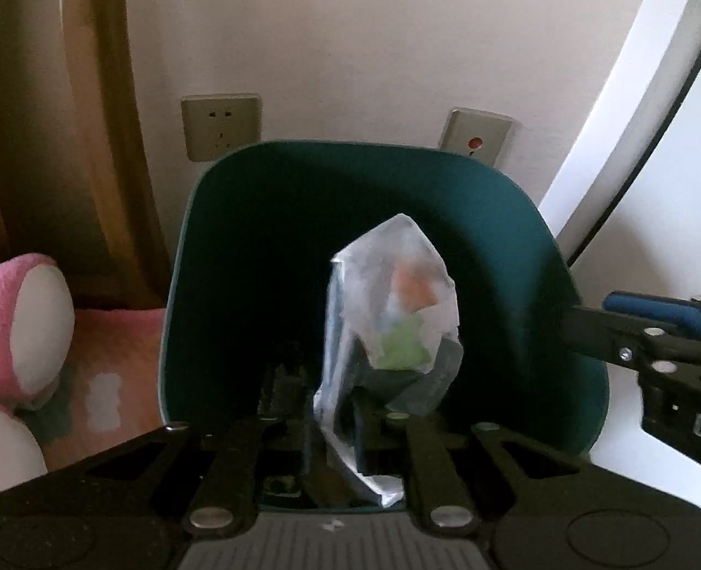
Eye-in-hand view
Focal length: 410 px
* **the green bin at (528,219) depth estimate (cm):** 25.4
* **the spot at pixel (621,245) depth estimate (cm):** 43.3
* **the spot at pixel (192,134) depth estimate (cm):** 38.1
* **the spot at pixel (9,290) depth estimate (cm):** 25.5
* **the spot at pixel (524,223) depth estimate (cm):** 25.8
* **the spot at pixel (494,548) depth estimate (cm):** 5.0
